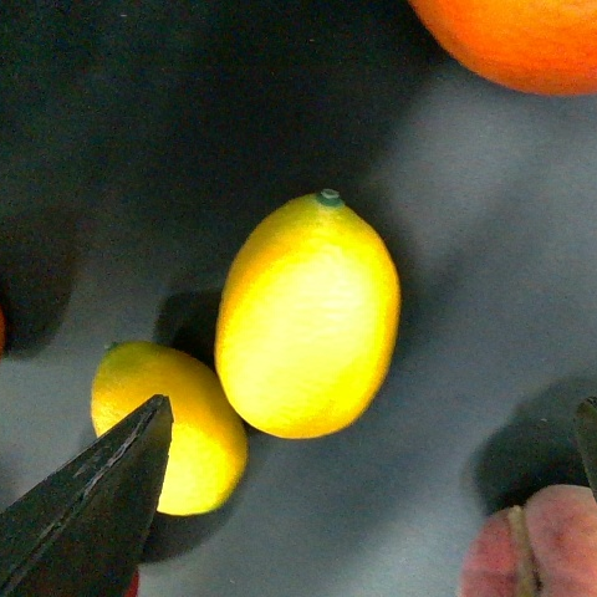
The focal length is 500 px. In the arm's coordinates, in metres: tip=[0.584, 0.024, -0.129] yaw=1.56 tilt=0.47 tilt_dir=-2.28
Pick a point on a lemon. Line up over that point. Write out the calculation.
Lemon: at (305, 316)
Going straight down, the gripper lands at: (442, 310)
Gap right in the picture ≈ -0.032 m
Gap up in the picture ≈ 0.008 m
Picture right, in the arm's axes = (cos(yaw), sin(yaw)) = (cos(1.56), sin(1.56)) = (0.011, 1.000)
Picture up, in the arm's axes = (-sin(yaw), cos(yaw)) = (-1.000, 0.011)
Move = gap right × picture right + gap up × picture up = -0.032 × (0.011, 1.000) + 0.008 × (-1.000, 0.011) = (-0.008, -0.032) m
Goal = tip + move = (0.584, 0.024) + (-0.008, -0.032) = (0.576, -0.008) m
Distance to move = √((-0.008)² + (-0.032)²) = 0.033 m
Already lined up (within 0.02 m)? 0.033 ≥ 0.02, so no
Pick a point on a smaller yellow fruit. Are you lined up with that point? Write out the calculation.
Smaller yellow fruit: at (204, 450)
Going straight down, the gripper lands at: (442, 310)
Gap right in the picture ≈ -0.082 m
Gap up in the picture ≈ -0.057 m
Picture right, in the arm's axes = (cos(yaw), sin(yaw)) = (cos(1.56), sin(1.56)) = (0.011, 1.000)
Picture up, in the arm's axes = (-sin(yaw), cos(yaw)) = (-1.000, 0.011)
Move = gap right × picture right + gap up × picture up = -0.082 × (0.011, 1.000) + (-0.057) × (-1.000, 0.011) = (0.056, -0.083) m
Goal = tip + move = (0.584, 0.024) + (0.056, -0.083) = (0.640, -0.059) m
Distance to move = √(0.056² + (-0.083)²) = 0.100 m
Lined up (within 0.02 m)? 0.100 ≥ 0.02, so no
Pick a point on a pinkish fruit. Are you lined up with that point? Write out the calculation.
Pinkish fruit: at (542, 547)
Going straight down, the gripper lands at: (442, 310)
Gap right in the picture ≈ 0.044 m
Gap up in the picture ≈ -0.072 m
Picture right, in the arm's axes = (cos(yaw), sin(yaw)) = (cos(1.56), sin(1.56)) = (0.011, 1.000)
Picture up, in the arm's axes = (-sin(yaw), cos(yaw)) = (-1.000, 0.011)
Move = gap right × picture right + gap up × picture up = 0.044 × (0.011, 1.000) + (-0.072) × (-1.000, 0.011) = (0.072, 0.043) m
Goal = tip + move = (0.584, 0.024) + (0.072, 0.043) = (0.656, 0.067) m
Distance to move = √(0.072² + 0.043²) = 0.084 m
Lined up (within 0.02 m)? 0.084 ≥ 0.02, so no
